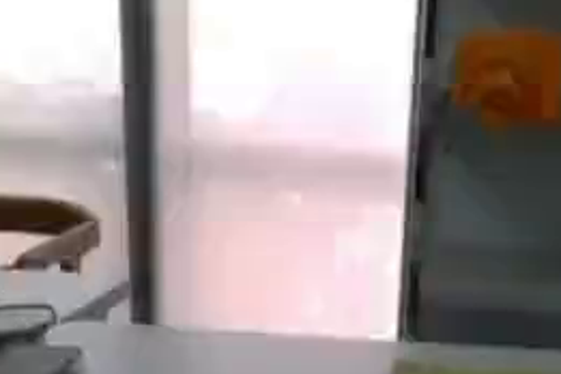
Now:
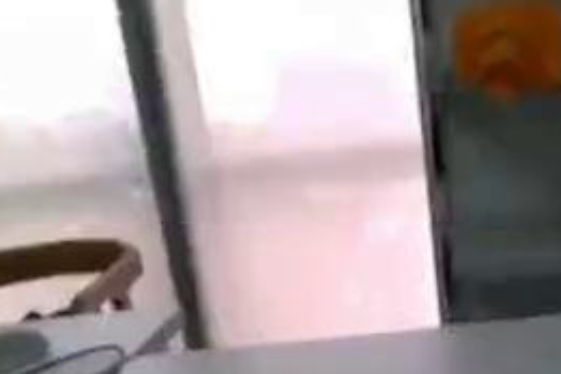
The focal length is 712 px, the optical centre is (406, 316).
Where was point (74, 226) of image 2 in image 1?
[36, 185]
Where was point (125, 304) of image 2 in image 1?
[74, 269]
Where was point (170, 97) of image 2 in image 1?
[160, 72]
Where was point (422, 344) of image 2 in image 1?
[374, 355]
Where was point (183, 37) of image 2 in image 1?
[183, 14]
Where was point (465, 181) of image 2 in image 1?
[442, 205]
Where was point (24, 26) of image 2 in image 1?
out of view
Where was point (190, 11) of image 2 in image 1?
out of view
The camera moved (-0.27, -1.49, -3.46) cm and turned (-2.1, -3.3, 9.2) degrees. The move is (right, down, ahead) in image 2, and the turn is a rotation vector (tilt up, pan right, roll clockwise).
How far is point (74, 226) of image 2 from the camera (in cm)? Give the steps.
Same point in image 1: (36, 185)
Lens distortion: small
With the camera's turn undone = (36, 185) rotated by (2.1, 3.3, -9.2) degrees = (67, 218)
Disparity in y = 218 − 226 = -8 px, too small to triangulate
Estimated depth ≈ 190.6 cm
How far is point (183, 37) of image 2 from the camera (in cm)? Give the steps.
Same point in image 1: (183, 14)
Lens distortion: small
With the camera's turn undone = (183, 14) rotated by (2.1, 3.3, -9.2) degrees = (177, 25)
Disparity in y = 25 − 37 = -12 px
Pixels from centre = 25 − 316 = -291 px
Depth = (focal length × move down − pixels from centre × move ahead) ÷ disparity = (712 × (-1.49) − (-291) × (-3.46)) ÷ (-12) = (-1060.88 − 1006.86) ÷ (-12) = -2067.74 ÷ (-12) = 172.3 cm
